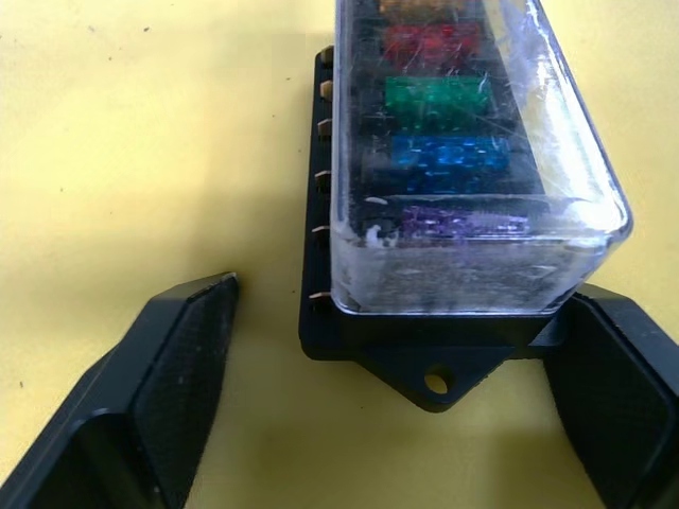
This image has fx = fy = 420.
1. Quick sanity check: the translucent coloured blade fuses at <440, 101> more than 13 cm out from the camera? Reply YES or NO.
NO.
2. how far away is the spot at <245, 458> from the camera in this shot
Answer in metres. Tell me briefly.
The spot at <245, 458> lies at roughly 0.083 m from the camera.
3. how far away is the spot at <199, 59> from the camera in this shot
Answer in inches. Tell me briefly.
In camera coordinates, the spot at <199, 59> has a depth of 5.6 in.
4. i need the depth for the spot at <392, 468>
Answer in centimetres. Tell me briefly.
From where the picture was taken, the spot at <392, 468> is about 8.3 cm away.
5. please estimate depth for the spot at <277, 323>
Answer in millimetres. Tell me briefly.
Along the camera's viewing axis, the spot at <277, 323> is 97 mm out.
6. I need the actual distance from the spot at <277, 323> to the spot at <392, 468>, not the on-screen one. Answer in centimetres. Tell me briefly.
The spot at <277, 323> and the spot at <392, 468> sit about 3.9 cm from each other.
